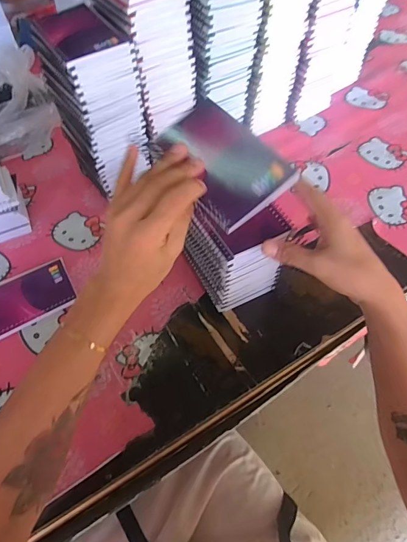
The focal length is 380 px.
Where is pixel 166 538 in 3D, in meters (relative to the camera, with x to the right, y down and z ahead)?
(-0.051, 0.361, 0.525)

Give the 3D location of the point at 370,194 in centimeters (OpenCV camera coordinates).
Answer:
(28.2, -13.1, 65.1)

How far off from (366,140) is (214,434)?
0.593 m

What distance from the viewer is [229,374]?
1.597 ft

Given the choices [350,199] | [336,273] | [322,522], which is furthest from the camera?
[322,522]

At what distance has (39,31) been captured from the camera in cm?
45.2

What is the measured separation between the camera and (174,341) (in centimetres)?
50.7

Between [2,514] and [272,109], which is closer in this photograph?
[2,514]

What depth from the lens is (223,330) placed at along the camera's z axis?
20.30 inches

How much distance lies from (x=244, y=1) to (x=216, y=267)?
35.7 centimetres

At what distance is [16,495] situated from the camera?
0.287 meters

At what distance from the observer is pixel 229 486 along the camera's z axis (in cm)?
57.3

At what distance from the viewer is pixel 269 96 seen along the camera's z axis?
67.2 cm

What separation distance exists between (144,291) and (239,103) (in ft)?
1.456

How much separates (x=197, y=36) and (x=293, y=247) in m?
0.340

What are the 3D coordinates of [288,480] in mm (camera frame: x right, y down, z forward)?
(261, 649, 1223)

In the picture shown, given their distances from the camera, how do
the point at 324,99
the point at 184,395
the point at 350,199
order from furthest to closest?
the point at 324,99 → the point at 350,199 → the point at 184,395

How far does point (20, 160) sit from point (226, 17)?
46.4cm

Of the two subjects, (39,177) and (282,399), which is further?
(282,399)

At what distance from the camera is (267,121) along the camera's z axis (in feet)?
2.364

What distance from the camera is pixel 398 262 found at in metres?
0.579

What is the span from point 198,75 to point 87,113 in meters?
0.190

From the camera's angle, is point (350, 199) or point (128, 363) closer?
point (128, 363)
